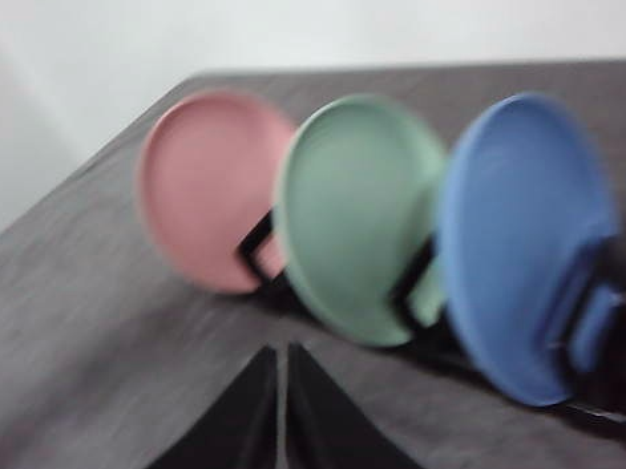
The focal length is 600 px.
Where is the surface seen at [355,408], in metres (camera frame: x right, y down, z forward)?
(0.007, 0.027, 0.094)

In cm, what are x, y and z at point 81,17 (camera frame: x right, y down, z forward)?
(-48.7, -45.7, 123.4)

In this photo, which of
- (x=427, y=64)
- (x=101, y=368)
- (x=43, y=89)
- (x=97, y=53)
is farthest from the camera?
(x=43, y=89)

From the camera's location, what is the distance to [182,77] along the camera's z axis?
1187mm

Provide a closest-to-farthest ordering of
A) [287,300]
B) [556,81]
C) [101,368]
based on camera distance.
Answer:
[287,300] < [101,368] < [556,81]

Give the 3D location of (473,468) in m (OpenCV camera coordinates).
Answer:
(0.107, 0.157, 0.414)

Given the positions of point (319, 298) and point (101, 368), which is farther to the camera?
point (101, 368)

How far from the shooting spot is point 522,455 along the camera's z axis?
0.410 metres

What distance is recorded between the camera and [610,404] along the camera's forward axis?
1.284 ft

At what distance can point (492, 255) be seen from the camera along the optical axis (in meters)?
0.398

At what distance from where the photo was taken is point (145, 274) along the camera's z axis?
700mm

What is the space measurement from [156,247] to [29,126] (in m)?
1.067

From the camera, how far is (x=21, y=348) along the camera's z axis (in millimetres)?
673

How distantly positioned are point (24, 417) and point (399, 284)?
40.3 centimetres

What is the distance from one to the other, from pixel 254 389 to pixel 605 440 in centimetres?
37.4

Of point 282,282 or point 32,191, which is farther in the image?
point 32,191

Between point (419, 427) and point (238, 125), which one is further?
point (238, 125)

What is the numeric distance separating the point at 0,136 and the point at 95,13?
0.533 m

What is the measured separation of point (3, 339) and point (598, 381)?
2.053 feet

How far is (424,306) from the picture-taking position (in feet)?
1.638

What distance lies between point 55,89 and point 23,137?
17.1 centimetres

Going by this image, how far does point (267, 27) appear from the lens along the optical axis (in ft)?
3.182

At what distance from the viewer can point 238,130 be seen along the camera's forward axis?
610 mm
